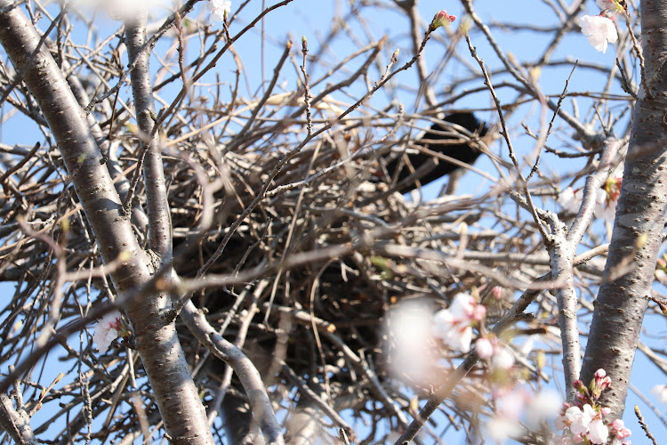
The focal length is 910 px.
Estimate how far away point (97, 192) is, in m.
1.146
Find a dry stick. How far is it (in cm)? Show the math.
Pixel: (286, 160)
Endpoints: (174, 315), (430, 27)
Span in pixels = √((430 - 174)² + (315 - 27)²) = 385 px
Real span ≈ 45.0 cm
Distance from the camera = focal length · real span / span in pixels = 910 · 45.0 / 385 = 106.4 cm
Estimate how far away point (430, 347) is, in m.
1.563
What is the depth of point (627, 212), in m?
1.136
